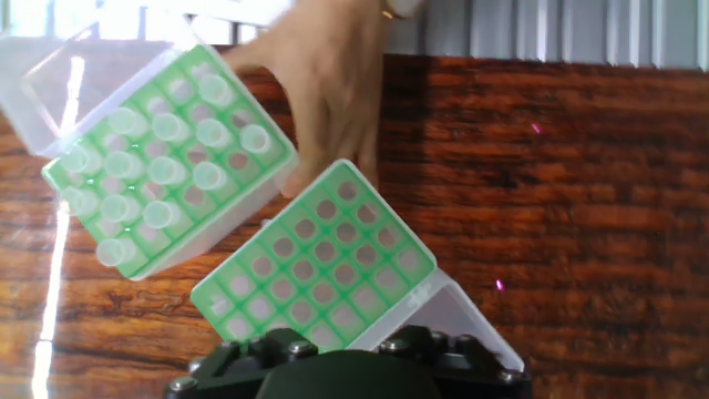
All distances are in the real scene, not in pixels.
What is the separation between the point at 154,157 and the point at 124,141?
0.063 feet

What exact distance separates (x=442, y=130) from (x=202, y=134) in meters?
0.22

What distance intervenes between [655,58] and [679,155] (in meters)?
0.09

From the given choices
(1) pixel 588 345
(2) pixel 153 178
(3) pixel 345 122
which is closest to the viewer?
(2) pixel 153 178

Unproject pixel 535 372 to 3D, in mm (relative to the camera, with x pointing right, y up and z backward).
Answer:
(150, -150, -423)

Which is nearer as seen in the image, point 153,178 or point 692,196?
point 153,178

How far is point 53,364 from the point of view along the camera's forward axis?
428 millimetres

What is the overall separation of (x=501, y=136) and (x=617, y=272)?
0.15 meters

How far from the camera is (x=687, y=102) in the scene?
0.43 meters

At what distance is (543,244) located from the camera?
1.398 feet

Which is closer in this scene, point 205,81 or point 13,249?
point 205,81

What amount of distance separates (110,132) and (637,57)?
1.365ft

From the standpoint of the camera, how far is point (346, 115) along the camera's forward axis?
35.1 centimetres

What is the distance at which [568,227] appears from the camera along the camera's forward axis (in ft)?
1.40

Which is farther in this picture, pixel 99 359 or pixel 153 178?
pixel 99 359

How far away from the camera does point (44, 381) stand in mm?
427

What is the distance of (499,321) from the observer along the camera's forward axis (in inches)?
16.72

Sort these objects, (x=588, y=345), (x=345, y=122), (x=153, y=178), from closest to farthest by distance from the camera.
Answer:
(x=153, y=178) < (x=345, y=122) < (x=588, y=345)

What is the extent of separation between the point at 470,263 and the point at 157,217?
0.26 m

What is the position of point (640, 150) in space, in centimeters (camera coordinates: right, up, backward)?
(24.1, 3.8, -42.8)

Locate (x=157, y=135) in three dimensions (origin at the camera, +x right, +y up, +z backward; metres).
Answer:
(-0.111, 0.033, -0.278)

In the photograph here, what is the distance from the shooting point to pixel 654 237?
16.76 inches

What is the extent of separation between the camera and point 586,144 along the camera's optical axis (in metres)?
0.43
